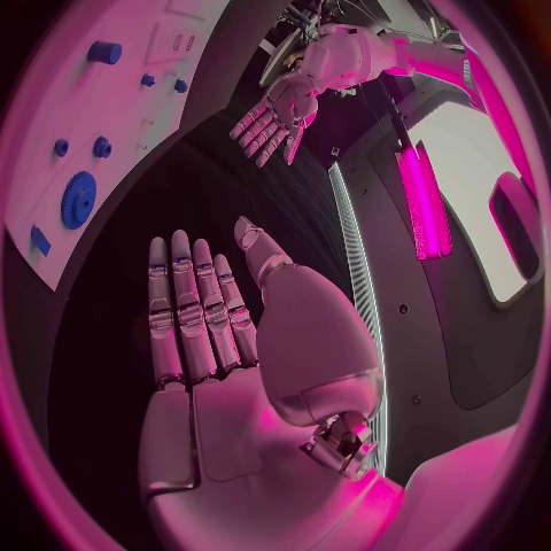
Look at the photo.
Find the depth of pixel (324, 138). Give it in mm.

2702 mm.

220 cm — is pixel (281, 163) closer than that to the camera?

yes

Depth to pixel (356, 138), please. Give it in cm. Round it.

Estimated at 248 cm.

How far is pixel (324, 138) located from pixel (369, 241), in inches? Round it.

Roughly 91 in in a straight line.

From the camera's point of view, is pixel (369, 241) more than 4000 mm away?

no

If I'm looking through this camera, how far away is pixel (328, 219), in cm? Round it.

171 cm or so.

